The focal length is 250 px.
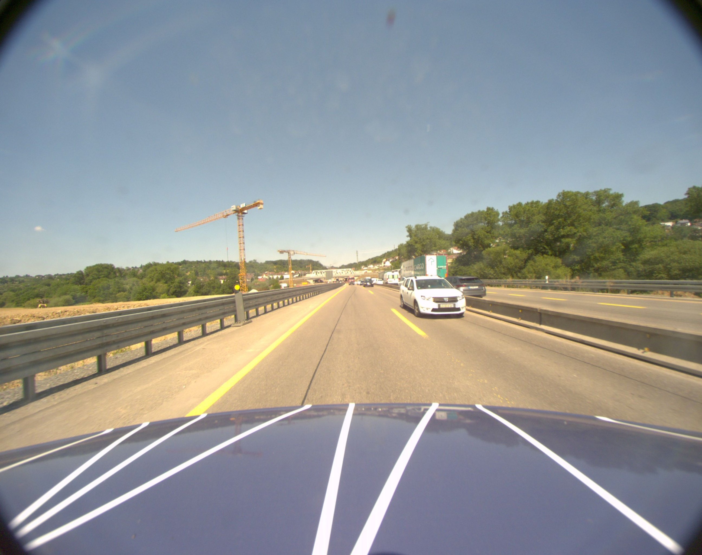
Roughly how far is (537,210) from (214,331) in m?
92.1

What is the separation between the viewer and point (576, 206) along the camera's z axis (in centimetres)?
6766

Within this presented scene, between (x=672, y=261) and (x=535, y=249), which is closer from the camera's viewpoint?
(x=672, y=261)

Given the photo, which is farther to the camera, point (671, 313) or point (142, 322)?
point (671, 313)

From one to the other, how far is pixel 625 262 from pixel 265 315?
326 ft

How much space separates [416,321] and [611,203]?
97.0 meters

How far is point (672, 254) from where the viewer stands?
5374cm

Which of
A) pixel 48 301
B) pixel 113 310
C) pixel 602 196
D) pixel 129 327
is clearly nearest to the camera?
pixel 129 327

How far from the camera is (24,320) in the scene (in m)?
9.27

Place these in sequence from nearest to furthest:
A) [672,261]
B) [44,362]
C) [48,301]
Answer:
1. [44,362]
2. [48,301]
3. [672,261]

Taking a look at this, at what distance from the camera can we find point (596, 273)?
6474 cm

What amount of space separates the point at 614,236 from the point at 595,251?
4.64m

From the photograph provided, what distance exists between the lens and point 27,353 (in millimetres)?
3504

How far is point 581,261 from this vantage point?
6867 centimetres

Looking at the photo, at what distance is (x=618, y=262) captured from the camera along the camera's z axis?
69.7m

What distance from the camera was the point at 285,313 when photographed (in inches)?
485

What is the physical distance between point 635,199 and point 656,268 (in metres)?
27.4

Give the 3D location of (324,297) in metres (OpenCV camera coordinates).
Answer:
(-2.56, 1.55, 22.37)

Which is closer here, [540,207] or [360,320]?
[360,320]

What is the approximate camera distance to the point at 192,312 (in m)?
6.89

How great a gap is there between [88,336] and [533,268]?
8487 cm

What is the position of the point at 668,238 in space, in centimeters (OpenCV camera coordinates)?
(7441, -980, 5797)

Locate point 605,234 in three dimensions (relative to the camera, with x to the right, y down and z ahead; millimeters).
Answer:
(63735, -11464, 62086)
